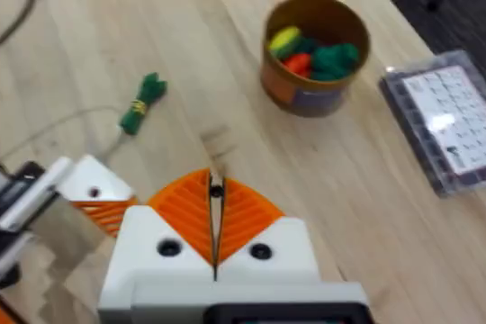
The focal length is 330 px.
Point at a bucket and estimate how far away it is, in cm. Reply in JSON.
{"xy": [314, 54], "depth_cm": 44.3}
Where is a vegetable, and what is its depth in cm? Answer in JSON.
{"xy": [140, 103], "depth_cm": 47.7}
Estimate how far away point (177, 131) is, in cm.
48.7
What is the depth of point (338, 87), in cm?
42.0
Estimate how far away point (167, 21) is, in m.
0.551
